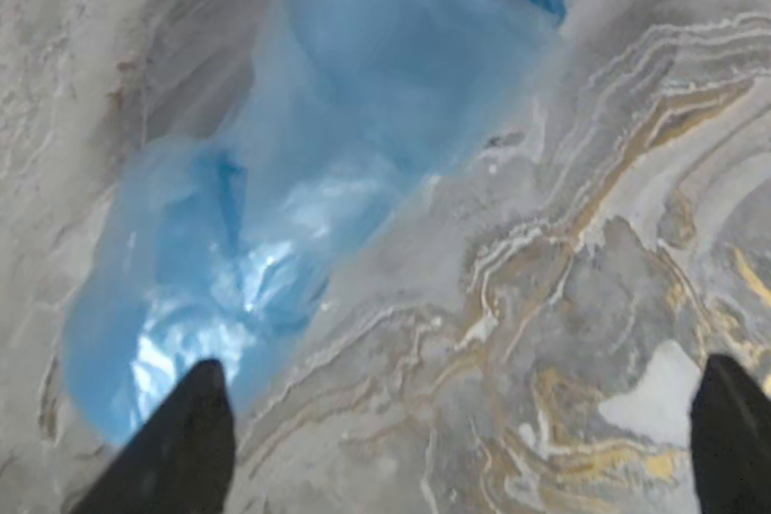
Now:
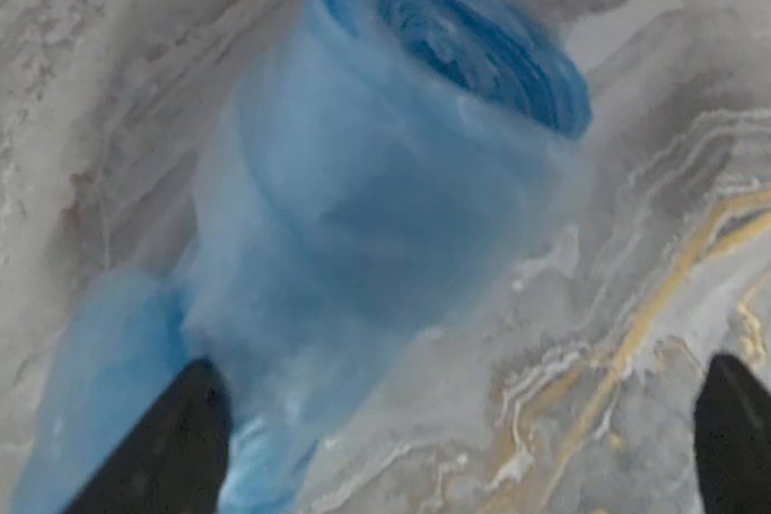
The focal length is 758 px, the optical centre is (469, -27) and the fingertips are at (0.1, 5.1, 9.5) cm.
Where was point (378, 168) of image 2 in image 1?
[408, 30]
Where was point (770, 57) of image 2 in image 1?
out of view
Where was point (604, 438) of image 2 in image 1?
[557, 304]
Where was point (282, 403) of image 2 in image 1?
[312, 230]
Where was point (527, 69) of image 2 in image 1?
out of view
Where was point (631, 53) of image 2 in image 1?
out of view
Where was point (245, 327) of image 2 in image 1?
[285, 169]
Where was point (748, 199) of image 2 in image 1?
[686, 100]
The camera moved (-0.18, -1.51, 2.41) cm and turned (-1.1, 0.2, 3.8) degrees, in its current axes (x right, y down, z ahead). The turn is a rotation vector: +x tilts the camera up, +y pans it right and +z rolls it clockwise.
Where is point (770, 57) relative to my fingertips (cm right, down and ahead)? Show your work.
Same point in image 1: out of view, so can't triangulate
Depth by eye ≈ 10.8 cm
Right of the camera = (x - centre x) · depth / focal length = (770 - 469) · 10.8 / 758 = 4.3 cm
Down from the camera = (y - centre y) · depth / focal length = (57 - (-27)) · 10.8 / 758 = 1.2 cm
Offset = (right, down, depth) - fingertips = (4.3, 1.2, 10.8) - (0.1, 5.1, 9.5) = (4.2, -3.9, 1.3) cm
Would the fingertips close on that exact spot? no
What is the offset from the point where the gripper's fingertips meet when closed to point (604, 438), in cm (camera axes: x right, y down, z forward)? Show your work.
Same point in image 1: (557, 304)
Lens distortion: small
With the camera's turn undone = (557, 304) rotated by (1.1, -0.2, -3.8) degrees = (575, 280)
Shift in y = 280 - 438 = -158 px
Pixels from centre = 280 - (-27) = 307 px
Depth = (focal length · move down - pixels from centre · move ahead) / shift = (758 · (-1.51) - 307 · 2.41) / (-158) = (-1144.58 - 739.87) / (-158) = -1884.45 / (-158) = 11.9 cm
Right of the camera ≈ 2.1 cm
Down from the camera ≈ 6.8 cm
Offset = (right, down, depth) - fingertips = (2.1, 6.8, 11.9) - (0.1, 5.1, 9.5) = (2.0, 1.7, 2.4) cm
Would the fingertips close on that exact spot? no
